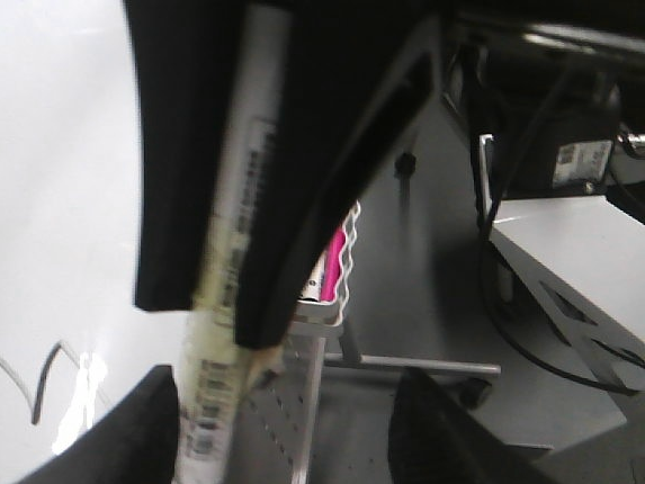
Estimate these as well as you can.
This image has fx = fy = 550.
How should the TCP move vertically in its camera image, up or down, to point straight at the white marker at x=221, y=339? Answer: Up
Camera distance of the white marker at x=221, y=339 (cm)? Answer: Approximately 11.1 centimetres
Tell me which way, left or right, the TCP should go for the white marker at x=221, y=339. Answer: Left
